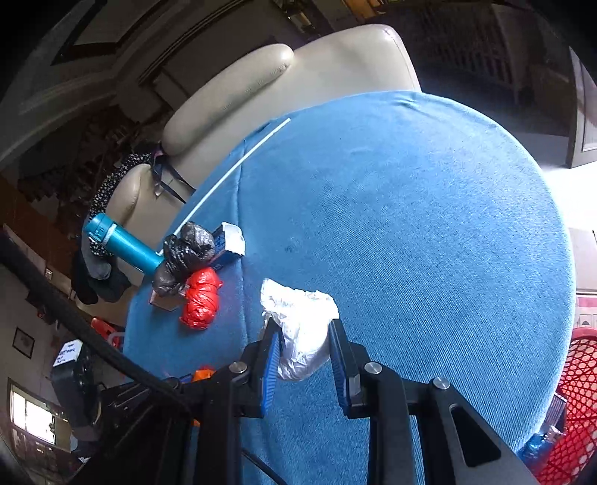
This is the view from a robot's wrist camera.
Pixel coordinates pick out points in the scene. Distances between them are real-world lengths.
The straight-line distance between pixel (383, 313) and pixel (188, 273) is 23 cm.
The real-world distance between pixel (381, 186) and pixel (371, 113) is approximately 22 cm.
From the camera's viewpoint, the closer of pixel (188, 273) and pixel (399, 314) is pixel (399, 314).
